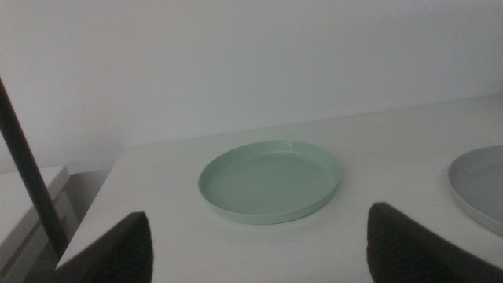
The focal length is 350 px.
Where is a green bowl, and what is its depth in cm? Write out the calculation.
Location: (271, 181)
Opposite edges: (198, 182), (339, 182)
Size in the image = 339 - 198 = 141 px
True size ~ 17.8 cm
Distance = focal length * true size / size in the image = 350 * 17.8 / 141 = 44.2 cm
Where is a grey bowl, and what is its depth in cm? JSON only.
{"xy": [479, 185], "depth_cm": 40.0}
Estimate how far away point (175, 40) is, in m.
0.56
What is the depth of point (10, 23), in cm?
53.5
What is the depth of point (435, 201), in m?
0.39
